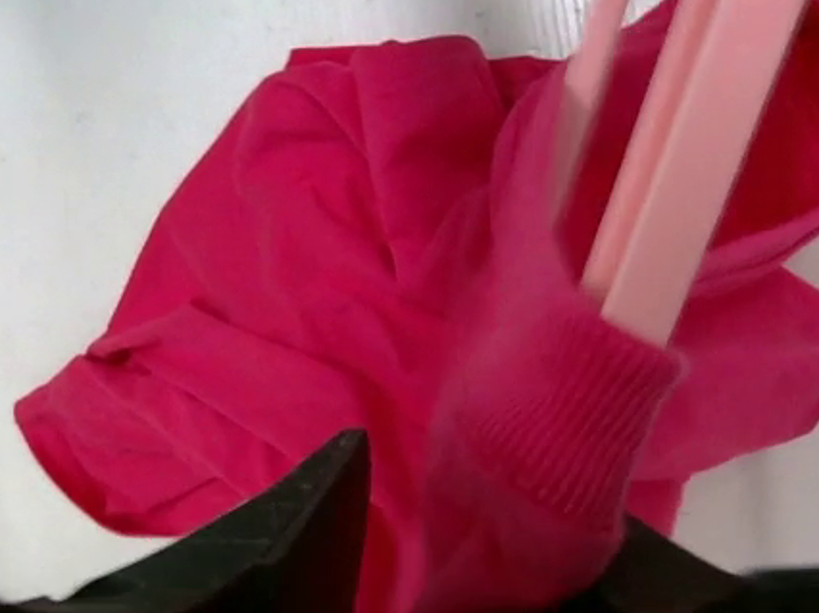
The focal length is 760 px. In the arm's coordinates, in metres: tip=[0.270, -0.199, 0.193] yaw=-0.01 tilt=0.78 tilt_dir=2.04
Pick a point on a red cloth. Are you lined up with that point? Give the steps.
Red cloth: at (312, 268)
Going straight down, the gripper lands at: (631, 317)
Offset right in the image ≈ -0.126 m
Offset up in the image ≈ 0.020 m
Image right, in the arm's axes = (cos(yaw), sin(yaw)) = (cos(-0.01), sin(-0.01)) = (1.000, -0.010)
Image up, in the arm's axes = (-sin(yaw), cos(yaw)) = (0.010, 1.000)
Move = offset right · image right + offset up · image up = -0.126 · (1.000, -0.010) + 0.020 · (0.010, 1.000) = (-0.126, 0.021) m
Target = tip + move = (0.270, -0.199) + (-0.126, 0.021) = (0.144, -0.178) m
Distance to move = √((-0.126)² + 0.021²) = 0.128 m
Lined up (within 0.02 m)? 0.128 ≥ 0.02, so no
